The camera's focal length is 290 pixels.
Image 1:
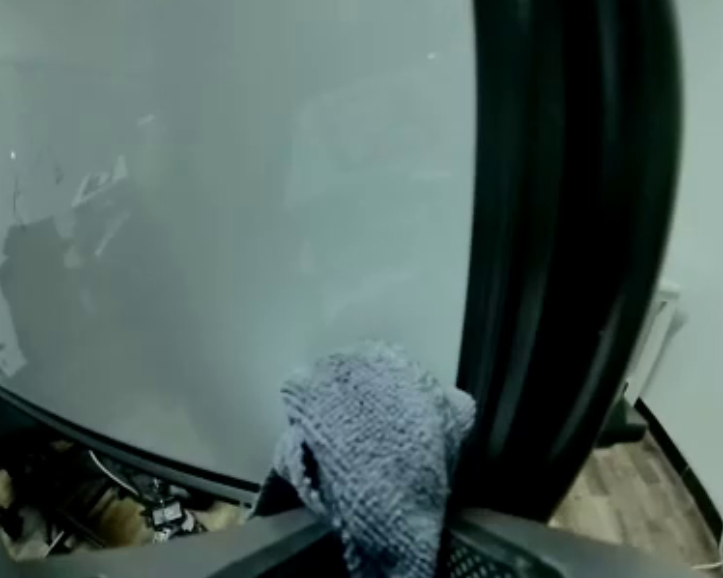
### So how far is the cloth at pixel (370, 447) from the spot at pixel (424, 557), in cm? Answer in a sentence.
The cloth at pixel (370, 447) and the spot at pixel (424, 557) sit about 3.8 cm from each other.

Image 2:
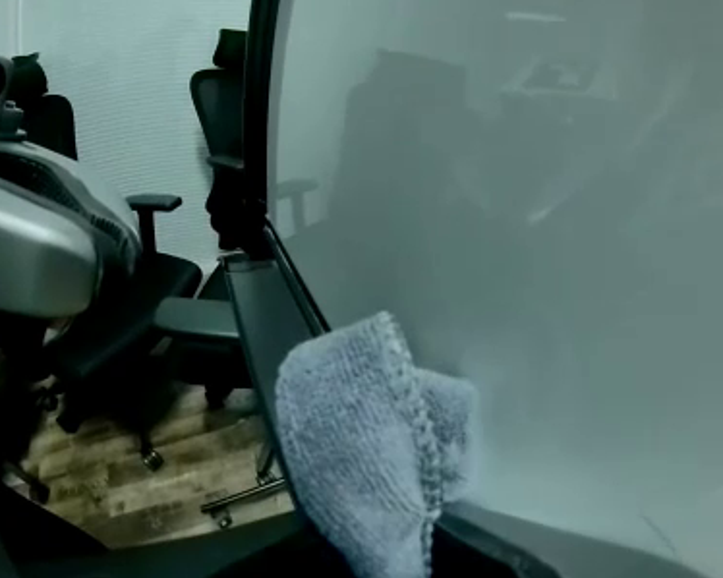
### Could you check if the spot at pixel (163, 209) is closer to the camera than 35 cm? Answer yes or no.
No

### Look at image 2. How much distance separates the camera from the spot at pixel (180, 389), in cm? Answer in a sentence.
Measured from the camera, the spot at pixel (180, 389) is 86.6 cm away.

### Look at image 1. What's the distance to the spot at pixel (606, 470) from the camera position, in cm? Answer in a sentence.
The camera's distance to the spot at pixel (606, 470) comes out to 91.0 cm.

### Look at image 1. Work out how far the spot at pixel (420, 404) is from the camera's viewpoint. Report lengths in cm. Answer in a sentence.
The spot at pixel (420, 404) has a depth from the camera of 8.1 cm.

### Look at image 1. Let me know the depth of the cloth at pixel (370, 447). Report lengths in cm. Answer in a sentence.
From where the picture was taken, the cloth at pixel (370, 447) is about 7.5 cm away.

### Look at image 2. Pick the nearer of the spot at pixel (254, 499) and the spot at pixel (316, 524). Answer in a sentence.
Between the spot at pixel (254, 499) and the spot at pixel (316, 524), the one that comes first in depth is the spot at pixel (316, 524).

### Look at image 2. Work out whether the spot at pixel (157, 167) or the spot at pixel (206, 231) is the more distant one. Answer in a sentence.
Between the spot at pixel (157, 167) and the spot at pixel (206, 231), the one lying at greater depth is the spot at pixel (206, 231).

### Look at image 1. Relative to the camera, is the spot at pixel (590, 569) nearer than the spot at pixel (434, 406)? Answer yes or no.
Yes

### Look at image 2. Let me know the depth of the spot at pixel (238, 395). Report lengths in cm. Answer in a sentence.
The camera depth at the spot at pixel (238, 395) is 89.4 cm.

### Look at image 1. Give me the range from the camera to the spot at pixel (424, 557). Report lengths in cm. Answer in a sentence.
The spot at pixel (424, 557) lies at roughly 6.0 cm from the camera.

